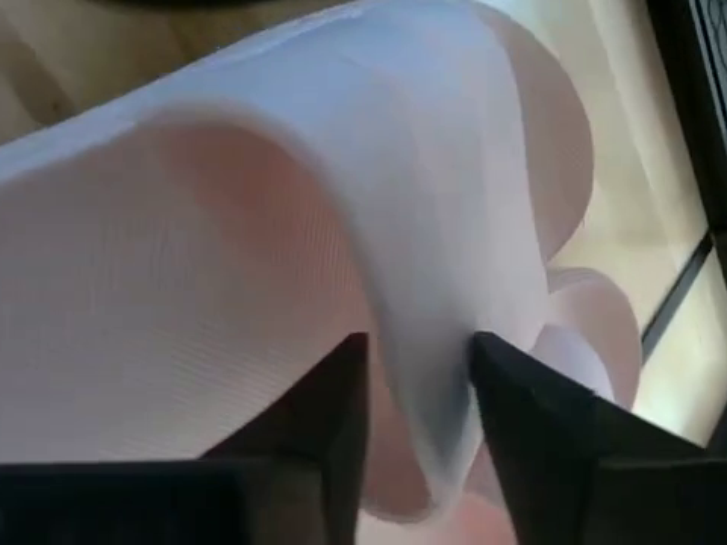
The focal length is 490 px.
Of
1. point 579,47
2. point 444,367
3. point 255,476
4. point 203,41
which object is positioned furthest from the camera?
point 579,47

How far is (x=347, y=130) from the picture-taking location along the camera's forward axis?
86 millimetres

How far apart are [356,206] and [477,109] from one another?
0.142ft

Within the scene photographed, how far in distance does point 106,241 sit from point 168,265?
1.4 centimetres

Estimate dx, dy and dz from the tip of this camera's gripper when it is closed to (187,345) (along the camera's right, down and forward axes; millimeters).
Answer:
(-58, -1, 11)

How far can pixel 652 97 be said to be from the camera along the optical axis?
26.6 centimetres

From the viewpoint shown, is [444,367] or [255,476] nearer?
[255,476]

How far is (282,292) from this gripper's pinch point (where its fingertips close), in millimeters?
44

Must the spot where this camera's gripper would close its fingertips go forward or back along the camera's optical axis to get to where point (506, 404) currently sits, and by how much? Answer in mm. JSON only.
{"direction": "back", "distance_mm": 23}

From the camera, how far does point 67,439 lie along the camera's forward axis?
0.109 metres

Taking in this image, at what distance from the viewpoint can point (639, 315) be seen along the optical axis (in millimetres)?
261

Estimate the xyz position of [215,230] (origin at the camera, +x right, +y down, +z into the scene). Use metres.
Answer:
(-0.035, -0.010, 0.119)

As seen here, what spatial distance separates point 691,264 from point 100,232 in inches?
12.42

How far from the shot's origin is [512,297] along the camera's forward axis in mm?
119

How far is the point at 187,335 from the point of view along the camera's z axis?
0.119 m

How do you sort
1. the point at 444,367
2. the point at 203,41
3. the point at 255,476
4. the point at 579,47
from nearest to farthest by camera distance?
the point at 255,476, the point at 444,367, the point at 203,41, the point at 579,47

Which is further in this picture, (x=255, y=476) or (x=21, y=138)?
(x=21, y=138)

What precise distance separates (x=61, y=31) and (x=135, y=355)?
7.5 cm

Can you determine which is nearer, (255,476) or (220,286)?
(255,476)

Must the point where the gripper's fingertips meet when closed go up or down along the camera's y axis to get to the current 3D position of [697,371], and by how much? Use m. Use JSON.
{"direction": "down", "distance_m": 0.044}

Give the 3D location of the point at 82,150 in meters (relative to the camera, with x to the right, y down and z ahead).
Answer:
(-0.058, -0.025, 0.104)

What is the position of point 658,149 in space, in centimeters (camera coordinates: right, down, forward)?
(16.7, -7.0, 26.9)

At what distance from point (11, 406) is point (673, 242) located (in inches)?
12.35

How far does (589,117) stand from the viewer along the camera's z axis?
9.20 inches

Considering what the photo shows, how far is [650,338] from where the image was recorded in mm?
265

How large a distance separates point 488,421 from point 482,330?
23 millimetres

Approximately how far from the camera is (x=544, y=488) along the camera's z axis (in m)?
0.072
